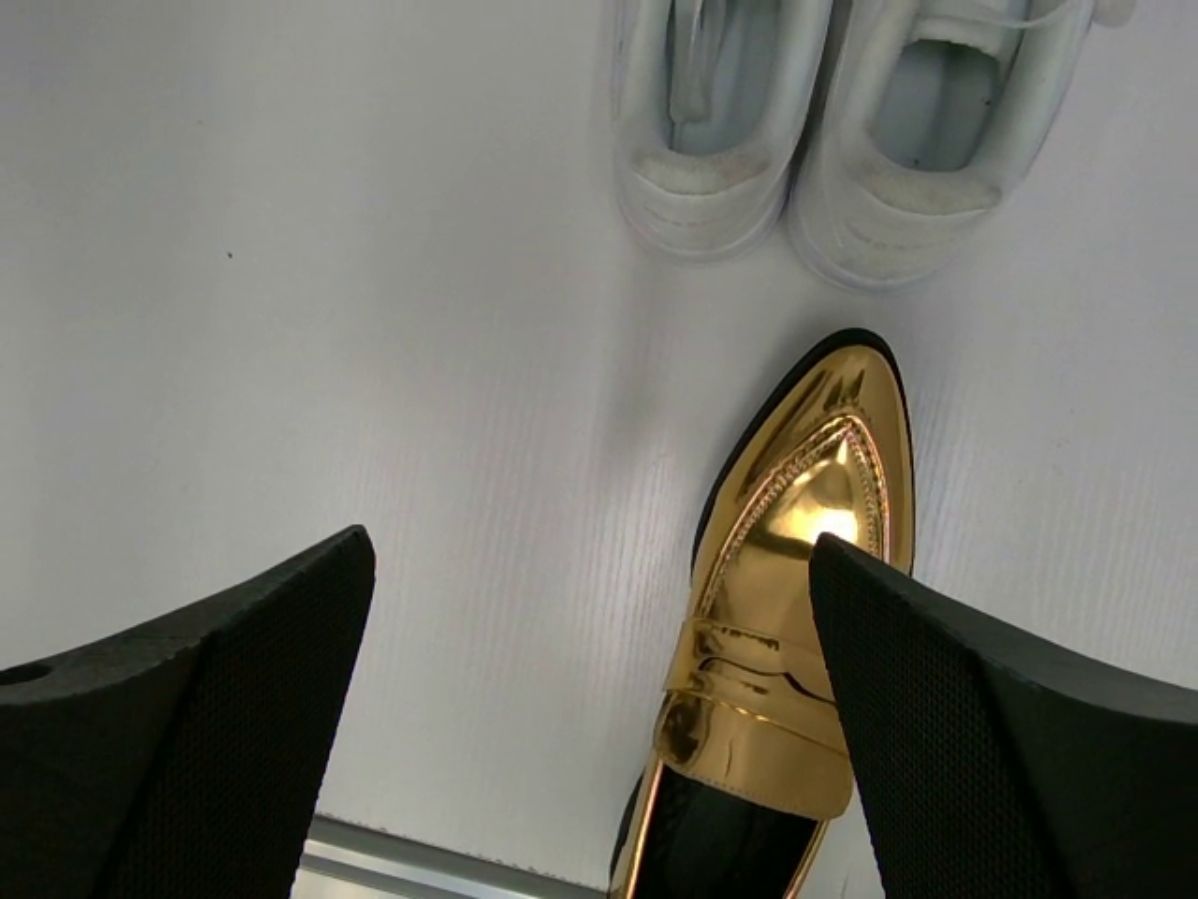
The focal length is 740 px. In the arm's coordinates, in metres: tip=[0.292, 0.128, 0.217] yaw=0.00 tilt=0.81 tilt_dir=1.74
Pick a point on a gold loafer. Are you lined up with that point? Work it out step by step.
Gold loafer: pixel (742, 787)
Where the gripper would land if lowered straight down: (671, 454)
Error right in the image ≈ 0.035 m
Error up in the image ≈ -0.111 m
Image right, in the arm's axes = (cos(yaw), sin(yaw)) = (cos(0.00), sin(0.00)) = (1.000, 0.000)
Image up, in the arm's axes = (-sin(yaw), cos(yaw)) = (0.000, 1.000)
Move = error right · image right + error up · image up = 0.035 · (1.000, 0.000) + (-0.111) · (0.000, 1.000) = (0.035, -0.111) m
Goal = tip + move = (0.292, 0.128) + (0.035, -0.111) = (0.327, 0.017) m
Length of the move = √(0.035² + (-0.111)²) = 0.116 m
Lined up (within 0.02 m)? 0.116 ≥ 0.02, so no
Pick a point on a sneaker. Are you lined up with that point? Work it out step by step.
Sneaker: pixel (714, 73)
Where the gripper would land if lowered straight down: (671, 454)
Error right in the image ≈ 0.019 m
Error up in the image ≈ 0.158 m
Image right, in the arm's axes = (cos(yaw), sin(yaw)) = (cos(0.00), sin(0.00)) = (1.000, 0.000)
Image up, in the arm's axes = (-sin(yaw), cos(yaw)) = (0.000, 1.000)
Move = error right · image right + error up · image up = 0.019 · (1.000, 0.000) + 0.158 · (0.000, 1.000) = (0.019, 0.158) m
Goal = tip + move = (0.292, 0.128) + (0.019, 0.158) = (0.311, 0.286) m
Length of the move = √(0.019² + 0.158²) = 0.159 m
Lined up (within 0.02 m)? 0.159 ≥ 0.02, so no
